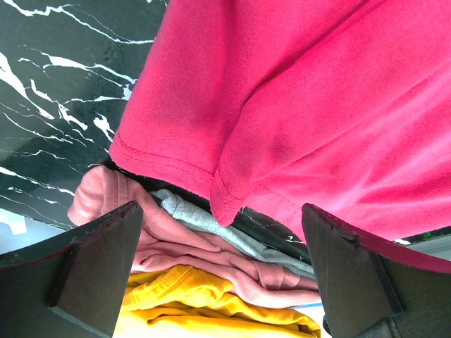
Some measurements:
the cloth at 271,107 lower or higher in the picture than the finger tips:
higher
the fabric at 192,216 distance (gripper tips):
5.9 centimeters
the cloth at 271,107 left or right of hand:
right
